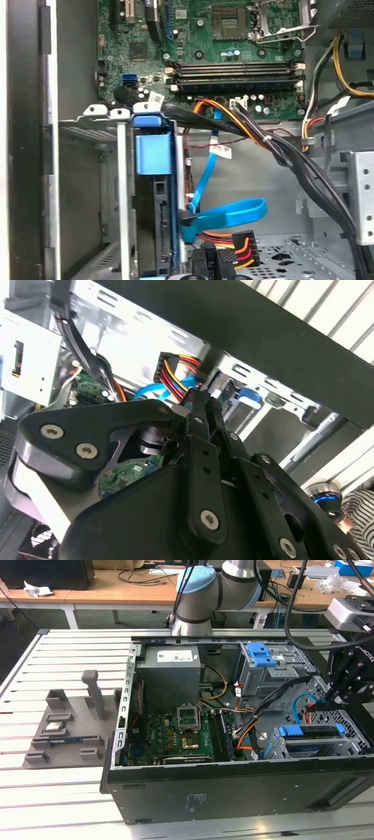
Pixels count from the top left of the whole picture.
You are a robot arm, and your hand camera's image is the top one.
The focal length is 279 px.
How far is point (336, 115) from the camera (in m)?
0.251
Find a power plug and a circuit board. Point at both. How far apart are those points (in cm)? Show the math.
Power plug: pixel (237, 242), depth ~ 18.9 cm
Circuit board: pixel (203, 26), depth ~ 33.1 cm
Difference in the image plane ~ 21.5 cm
Depth difference = 33.1 - 18.9 = 14.2 cm
Distance = sqrt(difference in the image plane**2 + depth difference**2) = sqrt(21.5**2 + 14.2**2) = 25.8 cm
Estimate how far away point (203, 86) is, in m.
0.301
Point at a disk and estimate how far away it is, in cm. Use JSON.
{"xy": [155, 160], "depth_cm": 18.2}
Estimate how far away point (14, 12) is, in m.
0.168
